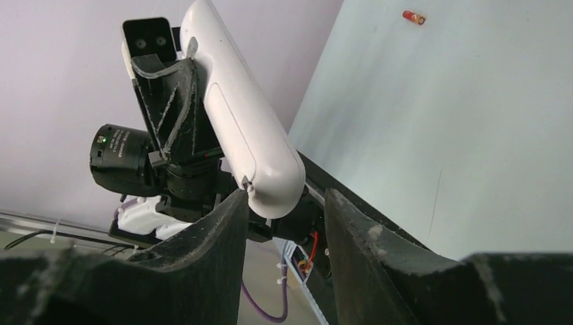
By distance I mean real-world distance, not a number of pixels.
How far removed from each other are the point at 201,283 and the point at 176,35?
297mm

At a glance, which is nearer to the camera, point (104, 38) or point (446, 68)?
point (446, 68)

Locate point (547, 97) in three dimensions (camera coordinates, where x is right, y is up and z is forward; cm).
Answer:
(20.5, 5.1, 25.0)

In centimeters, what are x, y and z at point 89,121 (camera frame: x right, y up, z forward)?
(-38.4, 8.1, 63.0)

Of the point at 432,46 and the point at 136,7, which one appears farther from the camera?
the point at 136,7

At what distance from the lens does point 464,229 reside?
28.0 centimetres

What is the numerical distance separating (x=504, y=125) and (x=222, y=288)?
28.7 cm

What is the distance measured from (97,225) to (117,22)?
1.354 ft

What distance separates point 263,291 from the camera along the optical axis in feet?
1.944

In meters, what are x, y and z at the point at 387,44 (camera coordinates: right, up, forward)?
(0.148, 0.173, 0.471)

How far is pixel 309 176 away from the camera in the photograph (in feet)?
1.879

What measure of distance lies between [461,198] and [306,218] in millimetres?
223

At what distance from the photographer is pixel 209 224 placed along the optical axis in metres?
0.100

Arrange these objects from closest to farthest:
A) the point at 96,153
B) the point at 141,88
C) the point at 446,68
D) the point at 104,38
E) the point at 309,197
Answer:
1. the point at 141,88
2. the point at 96,153
3. the point at 446,68
4. the point at 309,197
5. the point at 104,38

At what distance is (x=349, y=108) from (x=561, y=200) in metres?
0.325

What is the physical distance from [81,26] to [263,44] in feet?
1.135

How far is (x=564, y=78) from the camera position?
0.243 m

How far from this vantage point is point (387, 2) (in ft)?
1.659

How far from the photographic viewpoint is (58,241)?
651mm

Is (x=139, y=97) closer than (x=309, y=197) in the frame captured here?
Yes

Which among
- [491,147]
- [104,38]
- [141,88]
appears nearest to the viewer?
[141,88]

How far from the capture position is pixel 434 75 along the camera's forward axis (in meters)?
0.369

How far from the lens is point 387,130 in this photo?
0.416m
